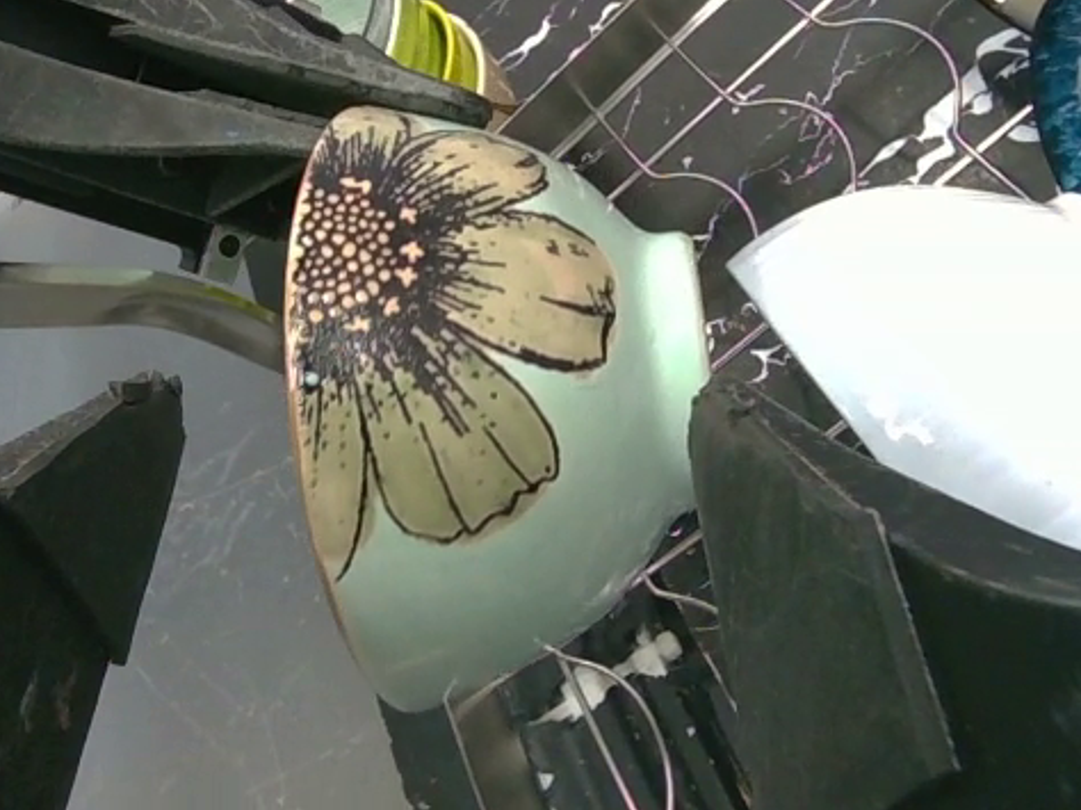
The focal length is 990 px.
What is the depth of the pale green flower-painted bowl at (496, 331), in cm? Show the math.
Actual size ≈ 9.6 cm
Edge pixels: (496, 135), (496, 678)
Size in the image = 678 - 135 = 543 px
Depth = focal length × actual size / size in the image = 990 × 9.6 / 543 = 17.5 cm
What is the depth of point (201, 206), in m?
0.24
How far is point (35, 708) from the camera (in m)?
0.10
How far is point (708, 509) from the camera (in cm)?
13.6
